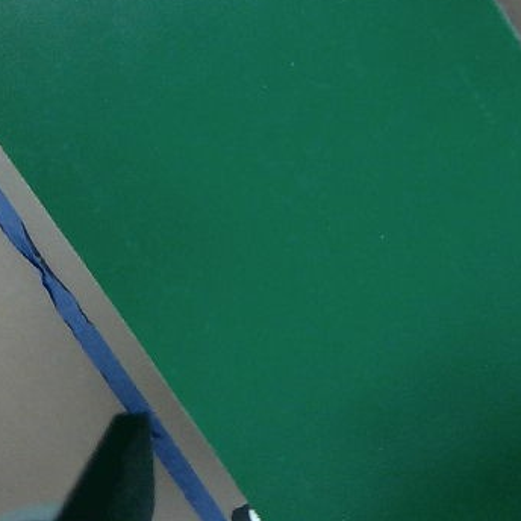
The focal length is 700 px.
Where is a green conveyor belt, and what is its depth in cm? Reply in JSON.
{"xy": [217, 23], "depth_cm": 20.7}
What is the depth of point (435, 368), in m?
0.22
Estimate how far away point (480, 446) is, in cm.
22.2
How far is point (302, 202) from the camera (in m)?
0.21
